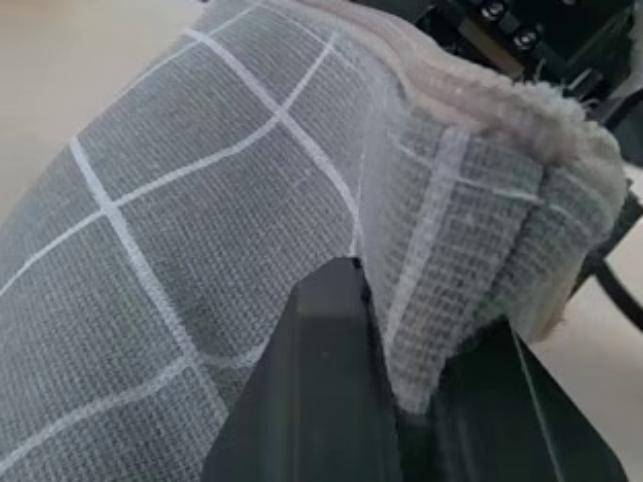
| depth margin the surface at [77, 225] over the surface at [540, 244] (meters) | 0.06 |
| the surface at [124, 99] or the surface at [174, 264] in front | surface at [174, 264] |
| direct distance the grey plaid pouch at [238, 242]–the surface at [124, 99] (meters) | 0.05 |
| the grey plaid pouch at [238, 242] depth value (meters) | 0.11 |
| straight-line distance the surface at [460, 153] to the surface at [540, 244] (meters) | 0.01 |
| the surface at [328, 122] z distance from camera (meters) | 0.12 |
